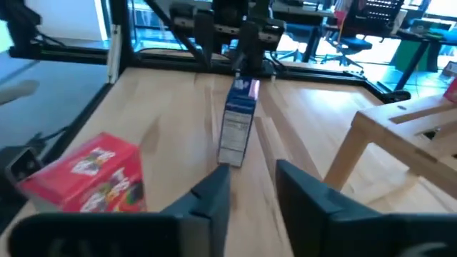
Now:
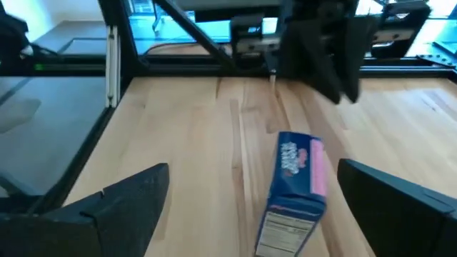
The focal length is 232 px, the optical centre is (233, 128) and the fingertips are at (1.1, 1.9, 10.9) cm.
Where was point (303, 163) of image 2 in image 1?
[246, 86]
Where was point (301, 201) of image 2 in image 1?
[244, 100]
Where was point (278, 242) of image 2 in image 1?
[232, 142]
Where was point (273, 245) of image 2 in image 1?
[230, 146]
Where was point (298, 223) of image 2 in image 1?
[242, 118]
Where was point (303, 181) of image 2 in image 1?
[245, 92]
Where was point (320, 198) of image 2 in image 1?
[253, 98]
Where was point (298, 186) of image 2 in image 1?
[242, 94]
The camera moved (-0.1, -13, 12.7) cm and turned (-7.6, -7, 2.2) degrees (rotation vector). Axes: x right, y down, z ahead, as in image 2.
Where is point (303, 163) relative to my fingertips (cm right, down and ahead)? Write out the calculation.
Match in image 1: (246, 86)
Lens distortion: small
Without the rotation = (246, 86) rotated by (7.6, 7, -2.2) degrees = (273, 51)
Parallax in y = 51 - 163 = -112 px
Pixels from centre = 51 - 128 = -77 px
Depth = (focal length * move down - pixels from centre * move ahead) / parallax = (232 * (-13) - (-77) * 12.7) / (-112) = (-3016 - (-977.9)) / (-112) = -2038.1 / (-112) = 18.2 cm
Right of the camera = (x - centre x) * depth / focal length = (303 - 233) * 18.2 / 232 = 5.5 cm
Down from the camera = (y - centre y) * depth / focal length = (163 - 128) * 18.2 / 232 = 2.7 cm
From the fingertips = (right, down, depth) - fingertips = (5.5, 2.7, 18.2) - (1.1, 1.9, 10.9) = (4.4, 0.8, 7.3) cm
Would closing now pinch that exact spot? no
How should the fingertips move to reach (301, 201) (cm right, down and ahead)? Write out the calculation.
Match in image 1: (244, 100)
Lens distortion: small
Without the rotation = (244, 100) rotated by (7.6, 7, -2.2) degrees = (272, 66)
Parallax in y = 66 - 201 = -135 px
Pixels from centre = 66 - 128 = -62 px
Depth = (focal length * move down - pixels from centre * move ahead) / parallax = (232 * (-13) - (-62) * 12.7) / (-135) = (-3016 - (-787.4)) / (-135) = -2228.6 / (-135) = 16.5 cm
Right of the camera = (x - centre x) * depth / focal length = (301 - 233) * 16.5 / 232 = 4.8 cm
Down from the camera = (y - centre y) * depth / focal length = (201 - 128) * 16.5 / 232 = 5.2 cm
From the fingertips = (right, down, depth) - fingertips = (4.8, 5.2, 16.5) - (1.1, 1.9, 10.9) = (3.7, 3.3, 5.6) cm
Would closing now pinch that exact spot? no
